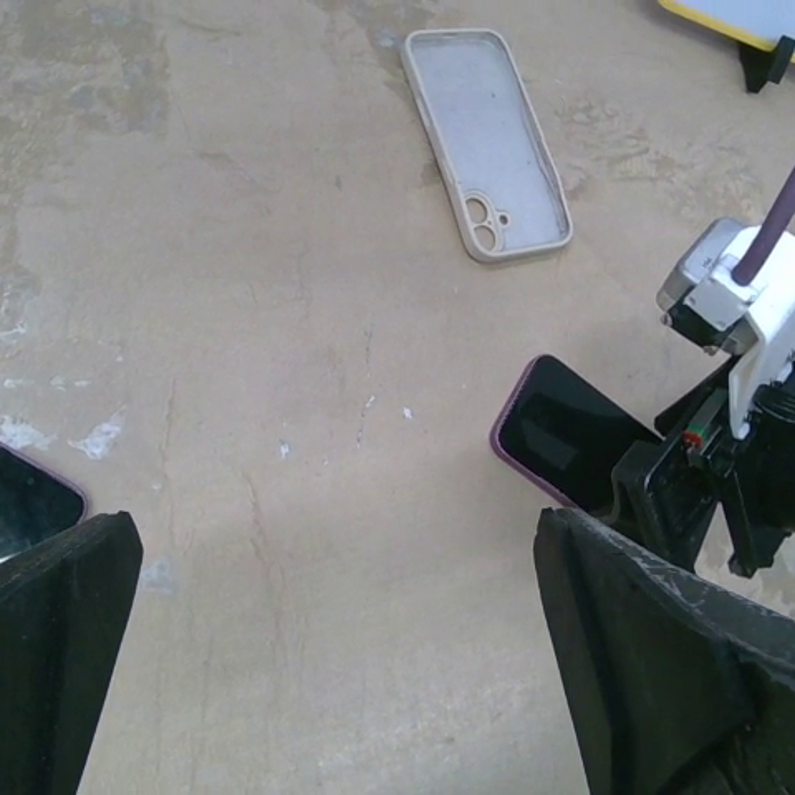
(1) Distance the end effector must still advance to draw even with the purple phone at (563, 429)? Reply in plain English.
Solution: The forward distance from the fingertips along the tool axis to the purple phone at (563, 429) is 0.185 m.
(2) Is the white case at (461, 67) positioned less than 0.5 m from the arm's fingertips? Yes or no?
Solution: yes
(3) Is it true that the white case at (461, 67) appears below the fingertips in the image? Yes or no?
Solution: No.
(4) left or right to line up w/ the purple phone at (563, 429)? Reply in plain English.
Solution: Relative to the end effector, the purple phone at (563, 429) falls on the right.
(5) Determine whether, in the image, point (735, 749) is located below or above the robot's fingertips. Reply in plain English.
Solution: Point (735, 749) appears below the robot's fingertips in the image.
